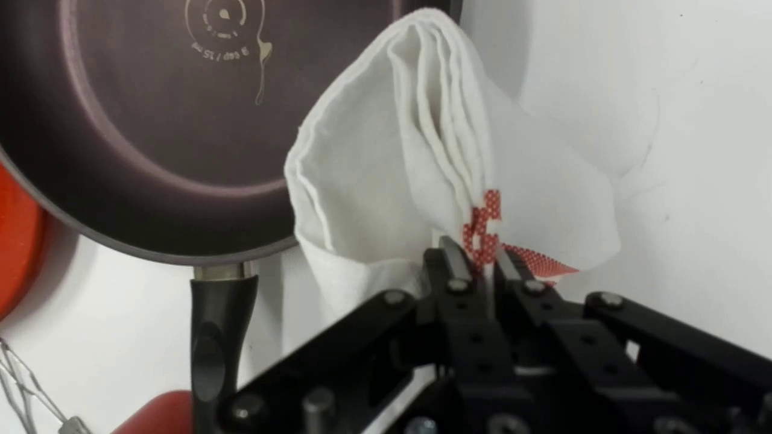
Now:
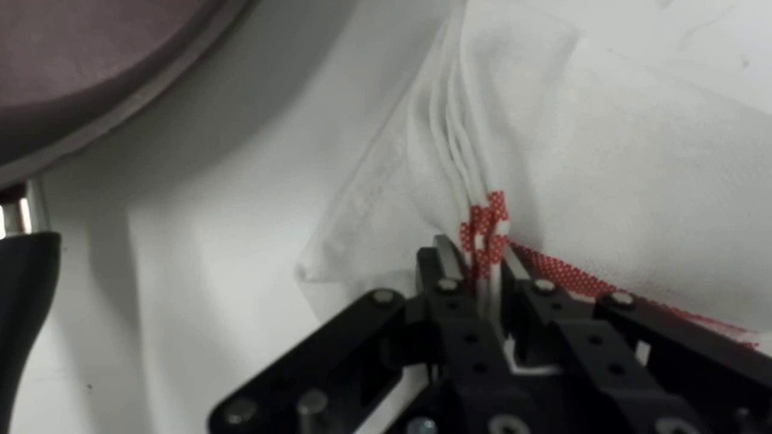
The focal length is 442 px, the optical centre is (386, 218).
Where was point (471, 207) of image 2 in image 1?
moved
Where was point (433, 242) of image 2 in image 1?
moved
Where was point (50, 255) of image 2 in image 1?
[255, 283]
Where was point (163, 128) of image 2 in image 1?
hidden
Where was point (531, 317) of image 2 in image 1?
on the gripper
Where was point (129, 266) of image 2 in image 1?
[280, 281]
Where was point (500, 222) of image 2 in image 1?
moved
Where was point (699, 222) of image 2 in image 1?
hidden
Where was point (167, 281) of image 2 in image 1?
[301, 293]
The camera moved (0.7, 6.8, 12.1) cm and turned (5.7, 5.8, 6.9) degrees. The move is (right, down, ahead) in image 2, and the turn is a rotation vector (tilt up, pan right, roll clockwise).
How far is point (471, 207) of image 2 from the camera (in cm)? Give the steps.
Match in image 1: it moved, so can't triangulate
Depth by eye ≈ 15.6 cm
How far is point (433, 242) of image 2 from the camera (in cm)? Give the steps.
Match in image 1: it moved, so can't triangulate
Depth by eye ≈ 16.8 cm
